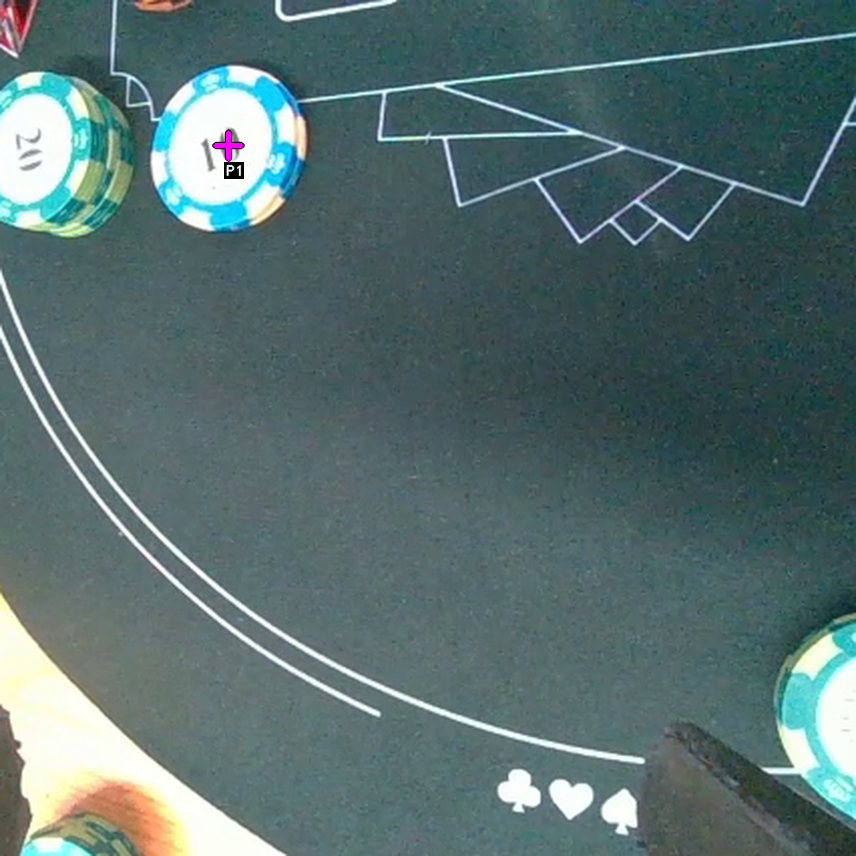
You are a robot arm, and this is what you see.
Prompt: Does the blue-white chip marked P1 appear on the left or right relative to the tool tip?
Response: left

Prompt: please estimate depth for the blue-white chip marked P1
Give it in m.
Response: 0.193 m

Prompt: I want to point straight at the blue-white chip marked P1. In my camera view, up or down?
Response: up

